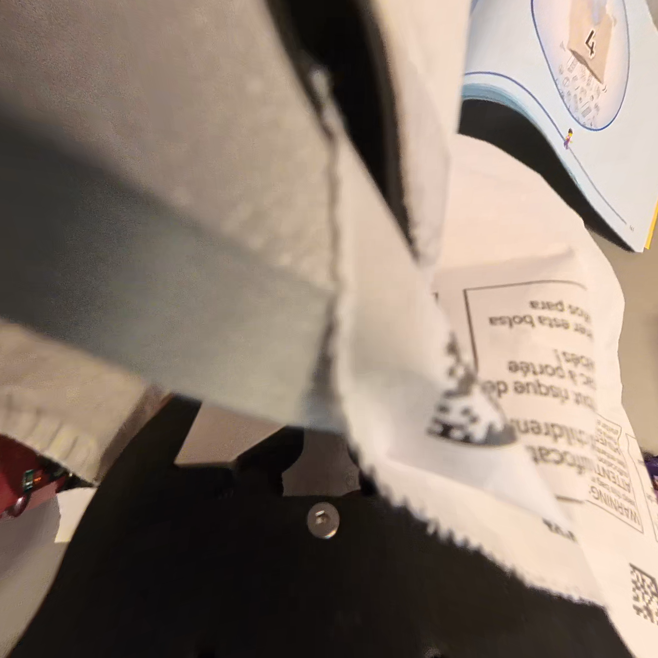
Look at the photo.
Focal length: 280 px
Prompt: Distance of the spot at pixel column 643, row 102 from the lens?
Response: 16.8 cm.

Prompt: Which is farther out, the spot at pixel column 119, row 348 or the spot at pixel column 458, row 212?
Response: The spot at pixel column 458, row 212.

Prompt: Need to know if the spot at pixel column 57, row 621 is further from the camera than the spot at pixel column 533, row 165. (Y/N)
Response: N.

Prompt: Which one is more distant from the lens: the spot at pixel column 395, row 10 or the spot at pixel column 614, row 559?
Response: The spot at pixel column 614, row 559.

